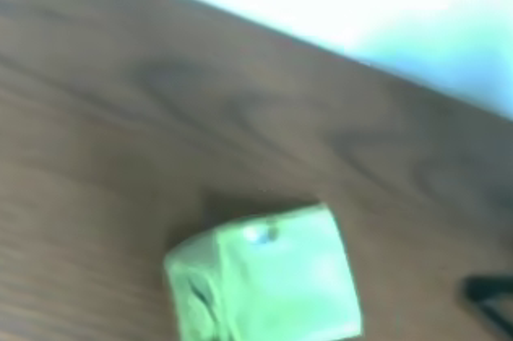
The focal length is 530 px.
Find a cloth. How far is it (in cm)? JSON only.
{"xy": [258, 275], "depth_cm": 39.5}
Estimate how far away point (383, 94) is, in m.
0.54
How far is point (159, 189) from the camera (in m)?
0.43
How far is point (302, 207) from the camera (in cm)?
47.4
